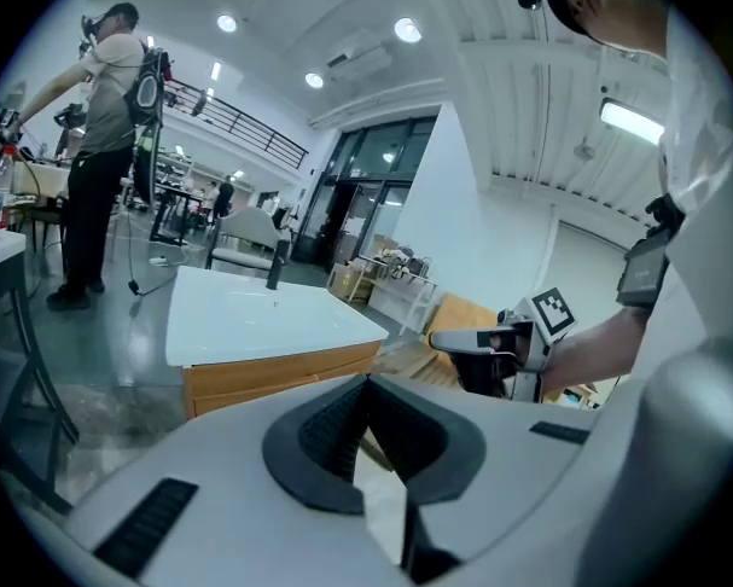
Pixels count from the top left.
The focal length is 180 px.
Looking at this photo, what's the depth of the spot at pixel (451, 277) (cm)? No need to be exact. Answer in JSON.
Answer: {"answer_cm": 250}
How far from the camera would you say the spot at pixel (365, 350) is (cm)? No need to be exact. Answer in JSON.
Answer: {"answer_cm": 61}
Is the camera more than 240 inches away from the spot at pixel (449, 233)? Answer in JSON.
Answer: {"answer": false}
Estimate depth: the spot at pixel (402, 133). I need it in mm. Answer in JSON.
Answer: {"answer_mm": 3470}
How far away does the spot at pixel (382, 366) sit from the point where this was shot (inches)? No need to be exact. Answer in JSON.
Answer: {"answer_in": 61}
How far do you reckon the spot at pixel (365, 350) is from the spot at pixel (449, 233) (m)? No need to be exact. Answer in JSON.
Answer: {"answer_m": 2.56}
